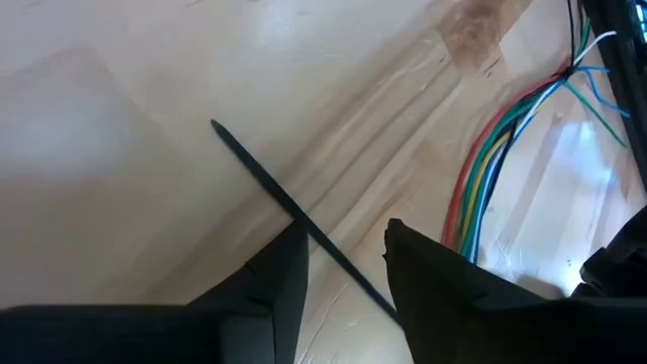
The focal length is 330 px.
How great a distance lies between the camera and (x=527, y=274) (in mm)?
181

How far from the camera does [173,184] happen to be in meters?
0.08

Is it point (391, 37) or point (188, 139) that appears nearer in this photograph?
point (188, 139)

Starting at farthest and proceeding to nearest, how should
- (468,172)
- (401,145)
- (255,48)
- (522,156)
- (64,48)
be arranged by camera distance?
(522,156) → (468,172) → (401,145) → (255,48) → (64,48)

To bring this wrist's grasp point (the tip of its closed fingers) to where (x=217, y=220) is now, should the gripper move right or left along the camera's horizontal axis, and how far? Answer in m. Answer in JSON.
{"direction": "left", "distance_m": 0.037}

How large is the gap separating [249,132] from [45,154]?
1.72 inches

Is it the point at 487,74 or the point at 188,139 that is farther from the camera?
the point at 487,74

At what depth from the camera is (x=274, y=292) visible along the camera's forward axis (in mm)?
61

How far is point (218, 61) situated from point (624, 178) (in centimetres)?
36.3

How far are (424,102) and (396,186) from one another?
39 millimetres

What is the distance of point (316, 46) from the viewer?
10.5 centimetres

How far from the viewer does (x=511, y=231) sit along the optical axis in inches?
6.79

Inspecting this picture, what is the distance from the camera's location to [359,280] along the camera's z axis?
0.360ft

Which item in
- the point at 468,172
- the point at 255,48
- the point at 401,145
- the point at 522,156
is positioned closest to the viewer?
the point at 255,48

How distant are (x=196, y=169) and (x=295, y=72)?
4.2 centimetres

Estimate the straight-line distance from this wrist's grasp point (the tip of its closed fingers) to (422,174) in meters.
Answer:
0.04

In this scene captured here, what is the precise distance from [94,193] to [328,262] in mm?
64

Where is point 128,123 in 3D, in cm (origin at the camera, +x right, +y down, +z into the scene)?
(-4.4, -1.3, 7.4)

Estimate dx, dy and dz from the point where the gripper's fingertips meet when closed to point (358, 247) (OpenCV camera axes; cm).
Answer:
(0.1, 0.3, 0.0)

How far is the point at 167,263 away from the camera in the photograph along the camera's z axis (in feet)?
0.26

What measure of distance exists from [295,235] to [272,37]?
0.06 meters

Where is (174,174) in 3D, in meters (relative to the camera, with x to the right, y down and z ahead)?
(-0.036, -0.002, 0.079)

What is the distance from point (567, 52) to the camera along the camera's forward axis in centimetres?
23.1

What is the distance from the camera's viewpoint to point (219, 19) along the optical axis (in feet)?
0.28

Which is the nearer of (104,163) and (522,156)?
(104,163)

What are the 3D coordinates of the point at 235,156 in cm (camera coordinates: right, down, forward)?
(-2.3, -0.7, 8.7)

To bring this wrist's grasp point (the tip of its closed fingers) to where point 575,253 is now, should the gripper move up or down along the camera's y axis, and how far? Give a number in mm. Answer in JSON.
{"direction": "down", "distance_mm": 30}
